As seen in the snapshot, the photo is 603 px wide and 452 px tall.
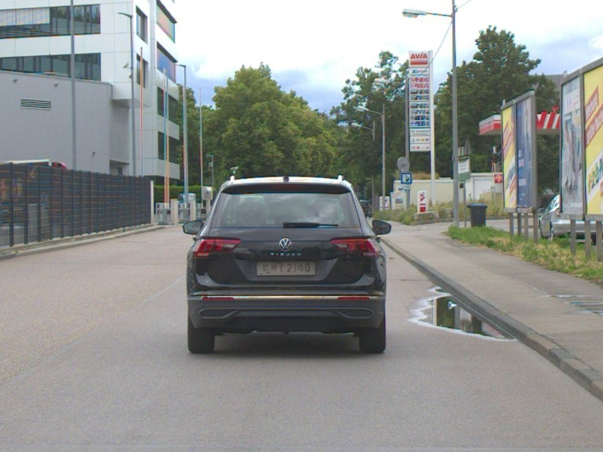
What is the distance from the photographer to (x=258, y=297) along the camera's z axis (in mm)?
17625

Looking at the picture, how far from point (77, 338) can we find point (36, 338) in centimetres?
43

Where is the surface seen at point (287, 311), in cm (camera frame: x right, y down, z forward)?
(-11, 72, 1760)

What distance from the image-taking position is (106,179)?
68.4 metres

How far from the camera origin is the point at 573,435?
12.9 m

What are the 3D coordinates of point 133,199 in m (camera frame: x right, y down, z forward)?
(-6.36, -0.98, 78.28)

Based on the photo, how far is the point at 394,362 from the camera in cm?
1802

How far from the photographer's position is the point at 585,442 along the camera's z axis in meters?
12.6

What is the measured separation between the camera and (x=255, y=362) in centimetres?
1798

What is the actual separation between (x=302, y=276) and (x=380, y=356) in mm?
1181

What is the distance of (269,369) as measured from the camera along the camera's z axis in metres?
17.3

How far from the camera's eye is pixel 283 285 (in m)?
17.7

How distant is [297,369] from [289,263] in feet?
3.11

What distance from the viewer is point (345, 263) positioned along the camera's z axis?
58.2 feet

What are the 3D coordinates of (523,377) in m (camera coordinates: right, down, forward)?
(1.78, 1.20, 16.66)
